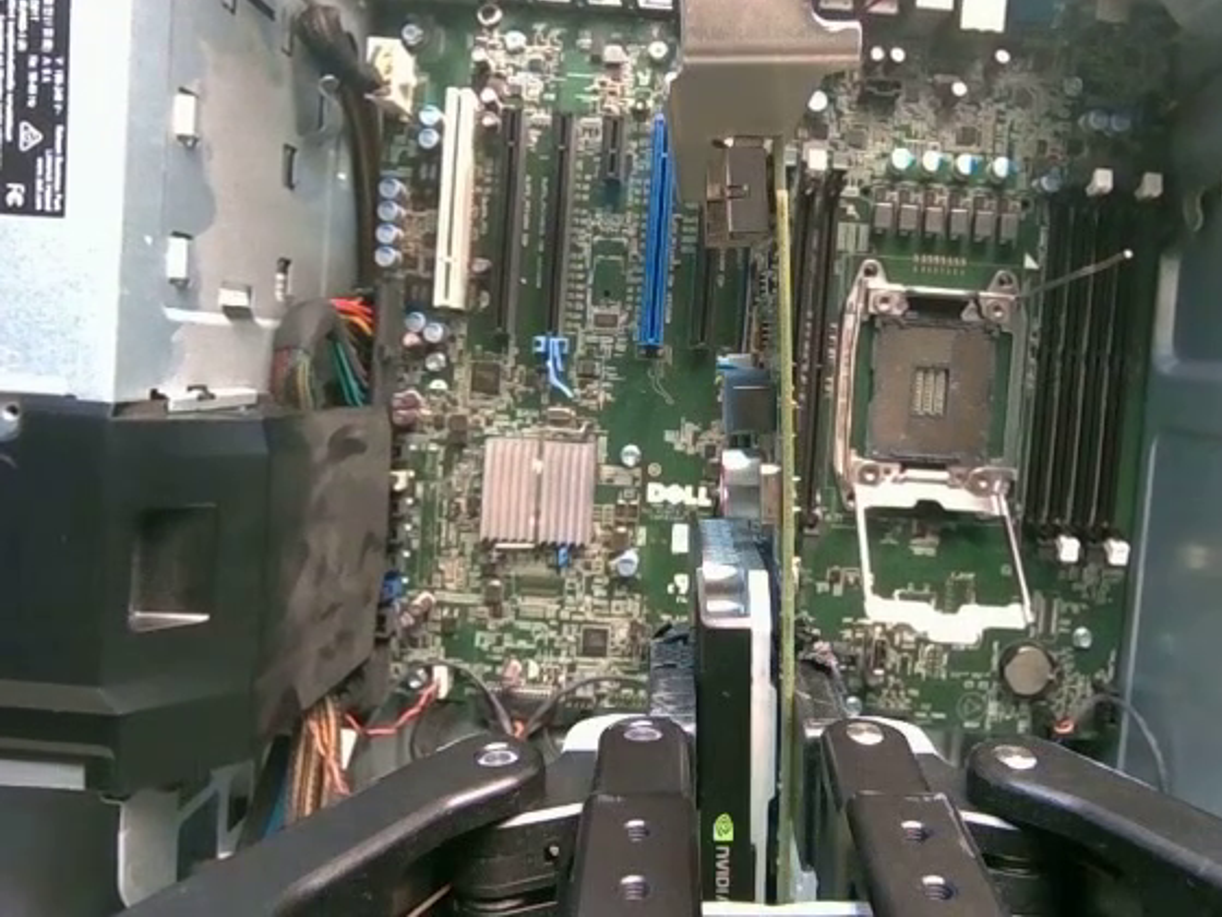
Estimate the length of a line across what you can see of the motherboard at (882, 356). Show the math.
Actual size ≈ 30.3 cm
Endpoints: (403, 331), (1142, 371)
Size in pixels = sqrt((1142 - 403)^2 + (371 - 331)^2) = 740 px
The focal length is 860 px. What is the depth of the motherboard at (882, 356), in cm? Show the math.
Distance from the camera = focal length * actual size / size in pixels = 860 * 30.3 / 740 = 35.2 cm
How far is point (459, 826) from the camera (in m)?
0.089
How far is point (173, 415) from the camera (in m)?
0.219
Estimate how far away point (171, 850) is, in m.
0.246
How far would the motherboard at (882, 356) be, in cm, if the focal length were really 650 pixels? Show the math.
Distance from the camera = focal length * actual size / size in pixels = 650 * 30.3 / 740 = 26.6 cm
